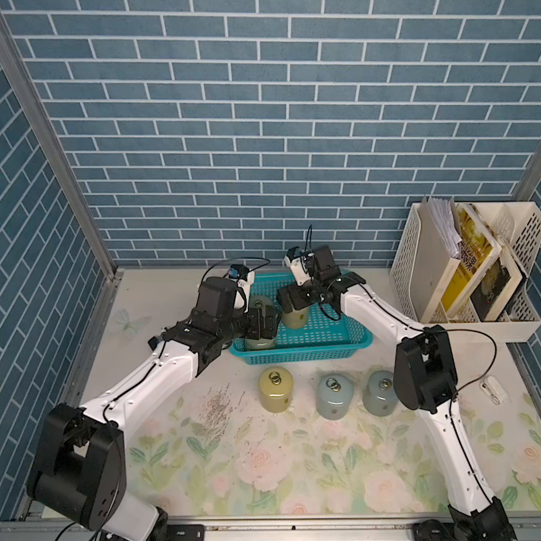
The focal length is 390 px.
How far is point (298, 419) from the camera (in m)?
0.922
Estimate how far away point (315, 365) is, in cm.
100.5
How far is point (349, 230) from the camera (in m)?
1.162
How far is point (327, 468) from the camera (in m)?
0.849
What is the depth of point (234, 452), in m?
0.869
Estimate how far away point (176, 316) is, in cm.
111.7
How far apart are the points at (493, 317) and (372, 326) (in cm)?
52.1
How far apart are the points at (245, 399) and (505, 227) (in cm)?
80.4
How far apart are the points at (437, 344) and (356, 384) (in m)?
0.371
